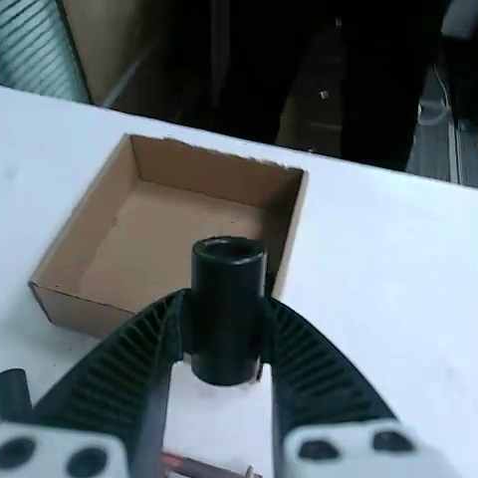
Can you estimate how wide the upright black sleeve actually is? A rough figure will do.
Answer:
2 centimeters
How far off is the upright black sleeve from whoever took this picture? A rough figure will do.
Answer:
13 centimeters
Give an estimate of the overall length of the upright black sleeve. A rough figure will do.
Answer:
5 centimeters
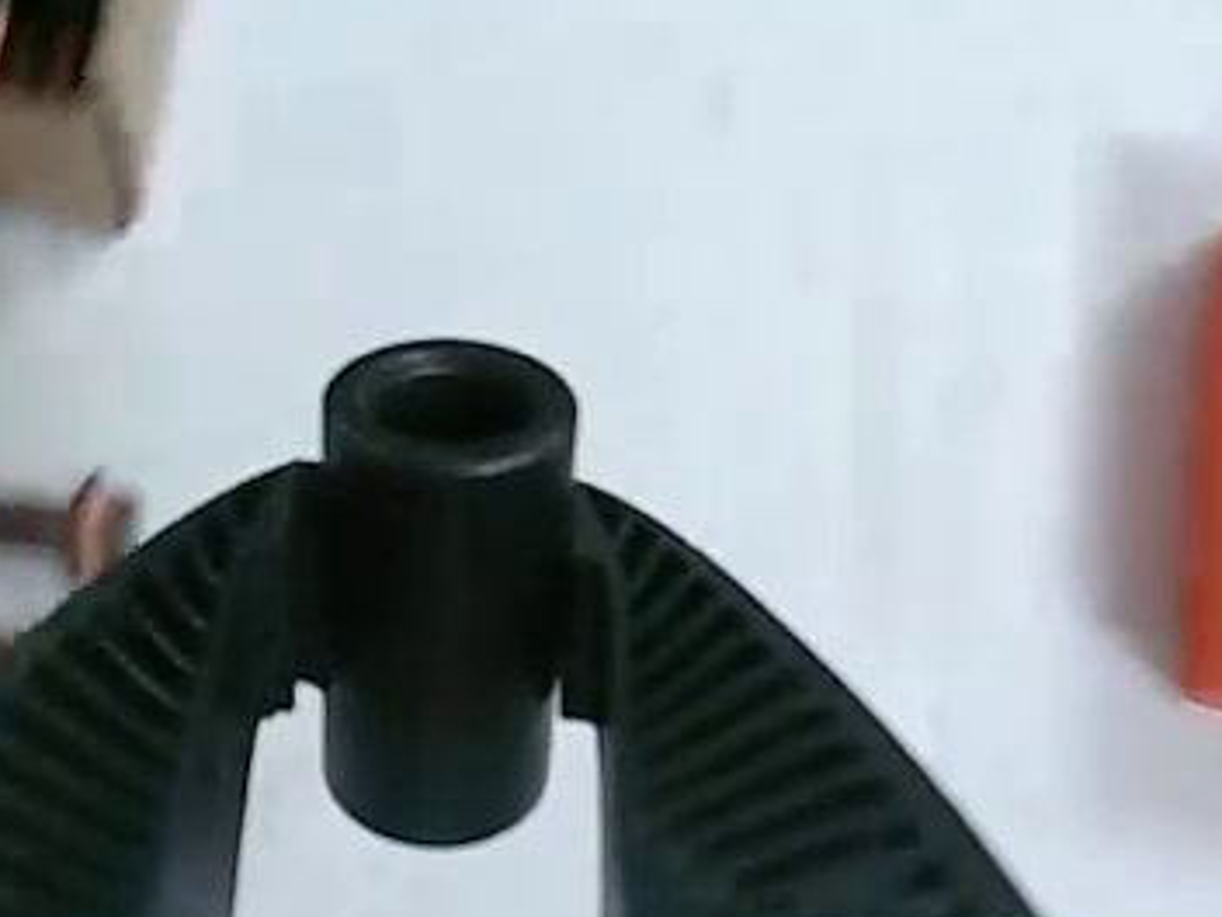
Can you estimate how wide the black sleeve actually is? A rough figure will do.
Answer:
2 centimeters
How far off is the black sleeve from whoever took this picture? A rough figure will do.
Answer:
13 centimeters
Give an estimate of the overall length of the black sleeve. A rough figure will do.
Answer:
4 centimeters
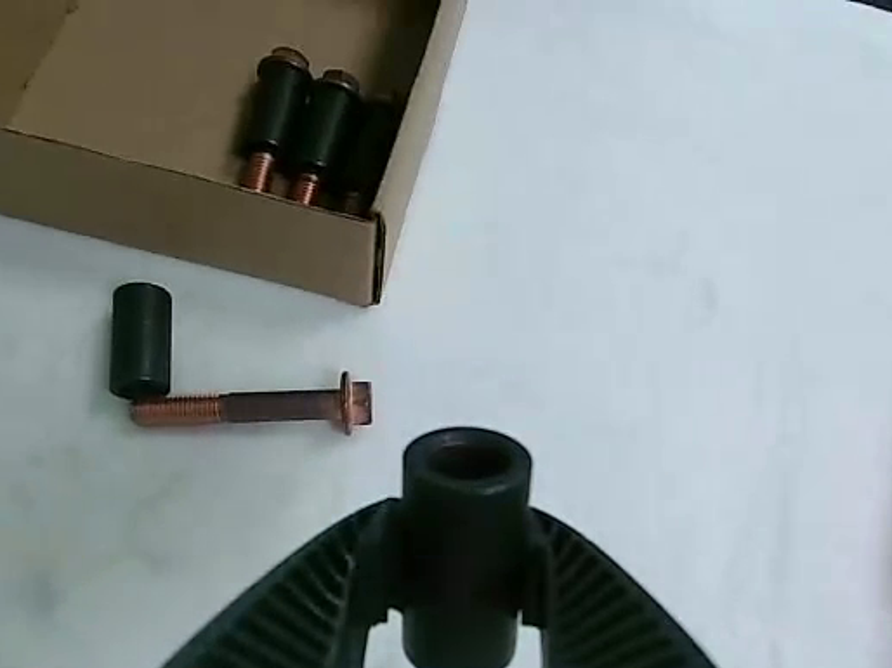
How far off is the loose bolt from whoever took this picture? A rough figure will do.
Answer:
24 centimeters
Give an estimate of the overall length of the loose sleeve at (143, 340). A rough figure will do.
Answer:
4 centimeters
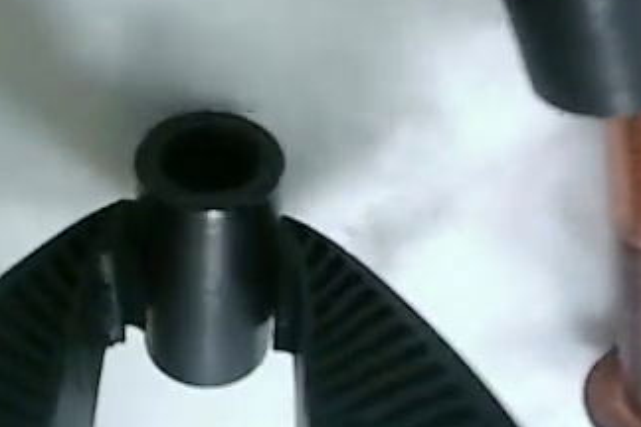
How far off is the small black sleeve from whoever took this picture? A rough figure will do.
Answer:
11 centimeters
